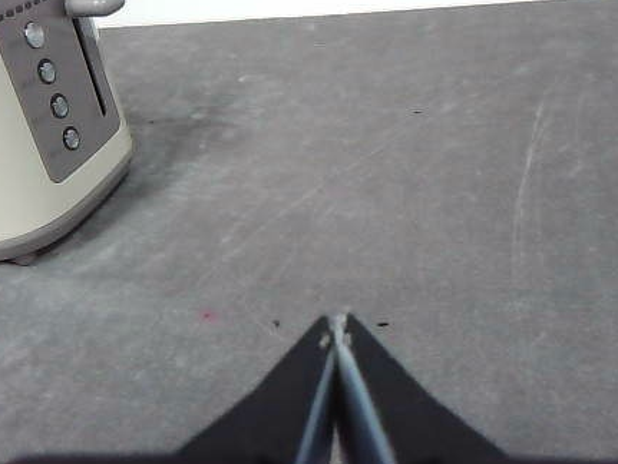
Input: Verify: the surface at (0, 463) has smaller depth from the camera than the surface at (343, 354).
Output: No.
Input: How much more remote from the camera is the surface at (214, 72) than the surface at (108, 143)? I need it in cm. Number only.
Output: 21.4
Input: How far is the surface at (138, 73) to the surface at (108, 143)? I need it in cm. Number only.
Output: 26.3
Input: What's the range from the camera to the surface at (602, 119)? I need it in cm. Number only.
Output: 44.6
